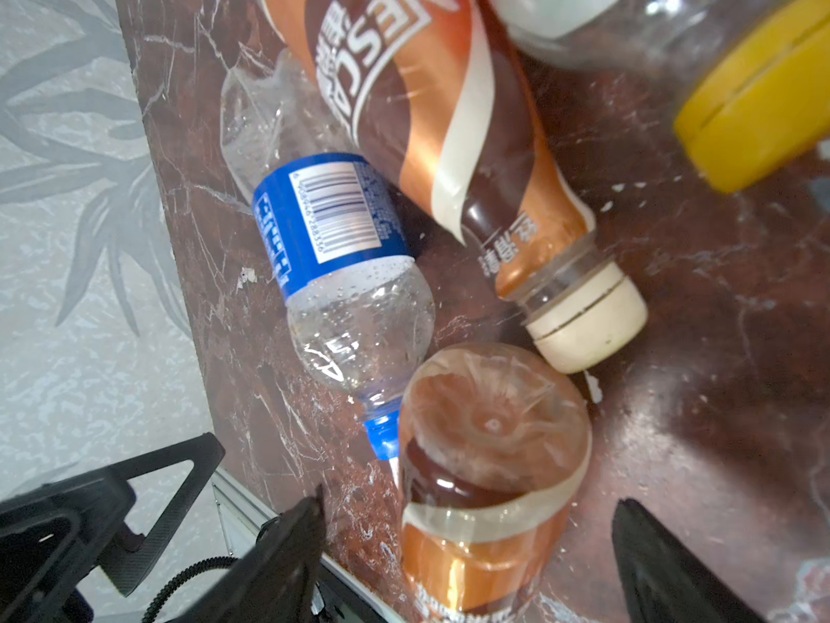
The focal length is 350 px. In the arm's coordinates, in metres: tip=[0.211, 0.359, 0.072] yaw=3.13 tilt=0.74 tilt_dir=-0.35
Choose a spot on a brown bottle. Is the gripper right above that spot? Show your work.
Brown bottle: pixel (495, 427)
Where the gripper would land: (460, 514)
Gap right in the picture ~ 0.003 m
Gap up in the picture ~ 0.020 m
Picture right, in the arm's axes = (cos(yaw), sin(yaw)) = (cos(3.13), sin(3.13)) = (-1.000, 0.012)
Picture up, in the arm's axes = (-sin(yaw), cos(yaw)) = (-0.012, -1.000)
Move = gap right * picture right + gap up * picture up = 0.003 * (-1.000, 0.012) + 0.020 * (-0.012, -1.000) = (-0.003, -0.020) m
New position = tip + move = (0.211, 0.359) + (-0.003, -0.020) = (0.208, 0.339) m
Distance to move = sqrt((-0.003)**2 + (-0.020)**2) = 0.02022 m
Lined up (within 0.02 m)? 0.02022 >= 0.02, so no
